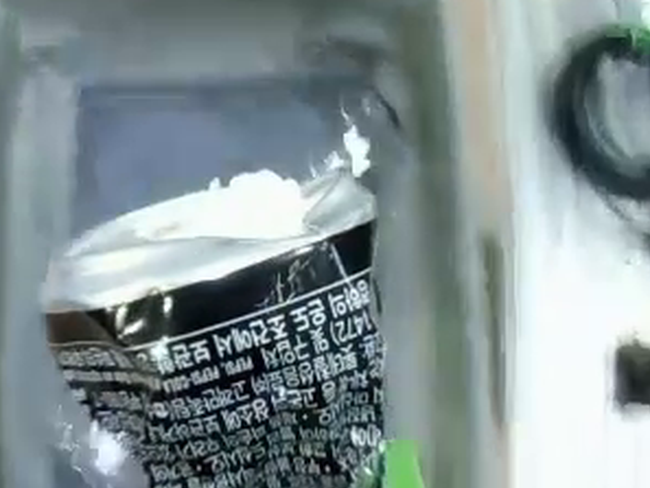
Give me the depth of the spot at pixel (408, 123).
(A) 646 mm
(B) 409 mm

B

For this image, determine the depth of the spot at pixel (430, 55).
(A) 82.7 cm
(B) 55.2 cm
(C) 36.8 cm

C

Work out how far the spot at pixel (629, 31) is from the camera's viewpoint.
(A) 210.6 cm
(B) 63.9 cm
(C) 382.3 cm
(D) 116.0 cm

B

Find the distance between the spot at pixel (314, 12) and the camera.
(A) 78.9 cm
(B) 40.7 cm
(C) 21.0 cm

B

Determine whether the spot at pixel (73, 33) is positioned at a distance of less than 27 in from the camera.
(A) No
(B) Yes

B

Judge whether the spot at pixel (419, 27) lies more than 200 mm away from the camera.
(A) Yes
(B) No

A

